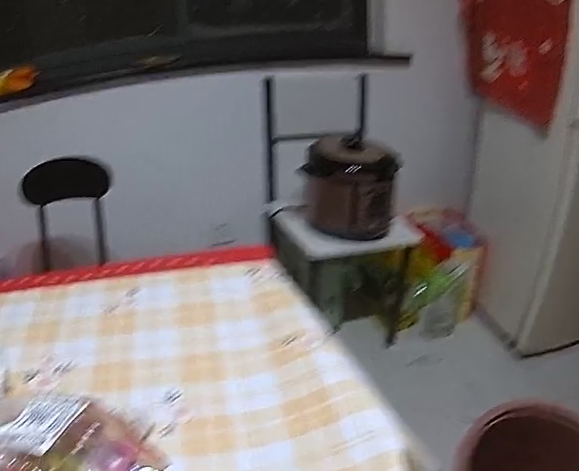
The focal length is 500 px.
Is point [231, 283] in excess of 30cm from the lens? Yes
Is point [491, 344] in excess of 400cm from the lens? No
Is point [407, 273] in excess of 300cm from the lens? No
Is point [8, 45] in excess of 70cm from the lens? Yes
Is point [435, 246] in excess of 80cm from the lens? Yes
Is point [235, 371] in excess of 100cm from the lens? No
